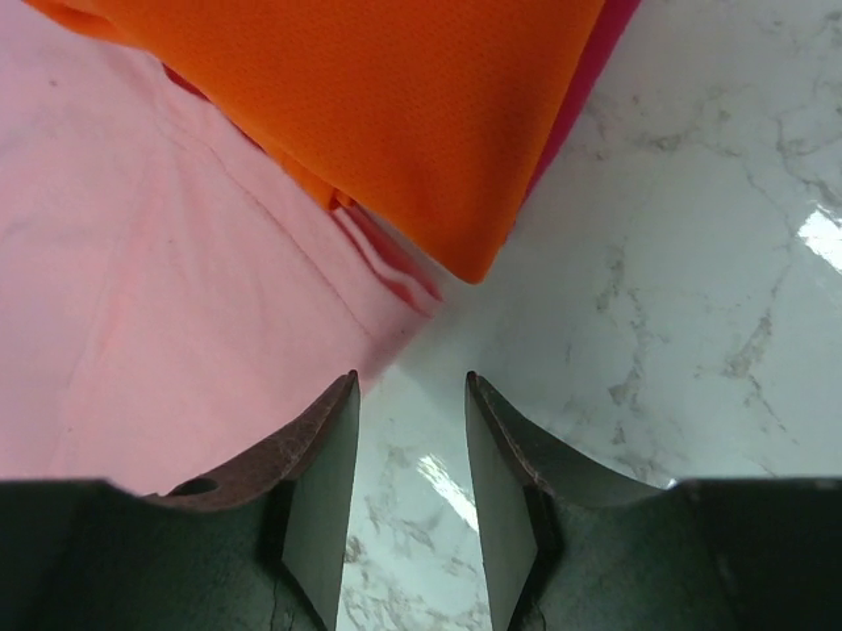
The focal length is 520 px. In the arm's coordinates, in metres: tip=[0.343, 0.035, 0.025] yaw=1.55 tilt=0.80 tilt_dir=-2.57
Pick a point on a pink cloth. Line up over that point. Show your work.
Pink cloth: at (186, 301)
Going straight down, the gripper lands at: (431, 376)
Offset right in the picture ≈ -0.111 m
Offset up in the picture ≈ 0.014 m
Picture right, in the arm's axes = (cos(yaw), sin(yaw)) = (cos(1.55), sin(1.55)) = (0.021, 1.000)
Picture up, in the arm's axes = (-sin(yaw), cos(yaw)) = (-1.000, 0.021)
Move = offset right * picture right + offset up * picture up = -0.111 * (0.021, 1.000) + 0.014 * (-1.000, 0.021) = (-0.016, -0.111) m
Target = tip + move = (0.343, 0.035) + (-0.016, -0.111) = (0.327, -0.076) m
Distance to move = sqrt((-0.016)^2 + (-0.111)^2) = 0.112 m
Lined up before moving (within 0.02 m)? 0.112 >= 0.02, so no
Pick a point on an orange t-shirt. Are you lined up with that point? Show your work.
Orange t-shirt: at (411, 108)
Going straight down, the gripper lands at: (431, 376)
Offset right in the picture ≈ 0.020 m, after correcting for the viewing angle (in raw pixels, the point is left of the landing spot)
Offset up in the picture ≈ 0.070 m
Picture right, in the arm's axes = (cos(yaw), sin(yaw)) = (cos(1.55), sin(1.55)) = (0.021, 1.000)
Picture up, in the arm's axes = (-sin(yaw), cos(yaw)) = (-1.000, 0.021)
Move = offset right * picture right + offset up * picture up = 0.020 * (0.021, 1.000) + 0.070 * (-1.000, 0.021) = (-0.070, 0.021) m
Target = tip + move = (0.343, 0.035) + (-0.070, 0.021) = (0.273, 0.056) m
Distance to move = sqrt((-0.070)^2 + 0.021^2) = 0.073 m
Lined up (within 0.02 m)? 0.073 >= 0.02, so no
